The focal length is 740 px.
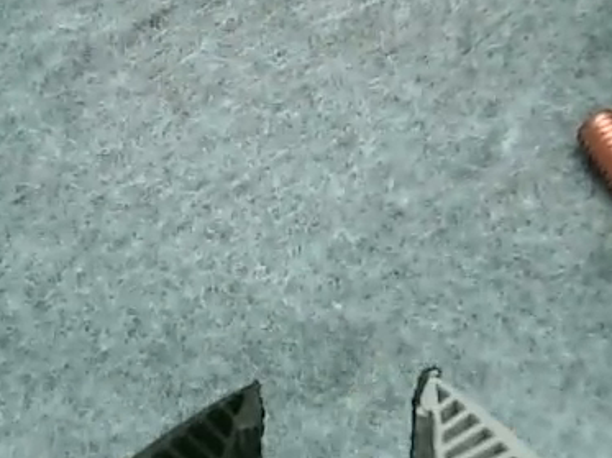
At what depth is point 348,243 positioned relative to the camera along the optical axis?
0.160 meters

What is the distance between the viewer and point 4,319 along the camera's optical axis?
174 millimetres

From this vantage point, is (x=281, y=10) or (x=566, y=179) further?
(x=281, y=10)

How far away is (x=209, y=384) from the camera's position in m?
0.159

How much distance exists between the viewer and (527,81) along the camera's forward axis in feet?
0.527

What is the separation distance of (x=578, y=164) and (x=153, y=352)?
99 mm

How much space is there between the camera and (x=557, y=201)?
15.3 cm

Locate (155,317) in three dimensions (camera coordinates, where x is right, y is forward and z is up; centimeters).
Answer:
(-3.4, 16.6, -2.0)

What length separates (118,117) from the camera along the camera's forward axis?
0.593ft

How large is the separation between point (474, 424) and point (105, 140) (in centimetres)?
11.2

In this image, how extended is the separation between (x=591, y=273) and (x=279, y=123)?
0.075 metres

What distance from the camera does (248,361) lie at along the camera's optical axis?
0.159 m

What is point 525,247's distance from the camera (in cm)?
15.2

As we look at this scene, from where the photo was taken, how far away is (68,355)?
0.169 meters

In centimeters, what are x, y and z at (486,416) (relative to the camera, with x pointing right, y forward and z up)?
(2.8, 11.4, -2.9)

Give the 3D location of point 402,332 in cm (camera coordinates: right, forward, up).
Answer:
(2.0, 15.3, -2.2)

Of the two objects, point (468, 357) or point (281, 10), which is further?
point (281, 10)

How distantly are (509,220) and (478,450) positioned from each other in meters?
0.061

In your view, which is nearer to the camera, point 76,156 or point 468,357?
point 468,357

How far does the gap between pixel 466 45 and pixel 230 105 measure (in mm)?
55

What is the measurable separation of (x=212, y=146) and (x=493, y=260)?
0.068 m
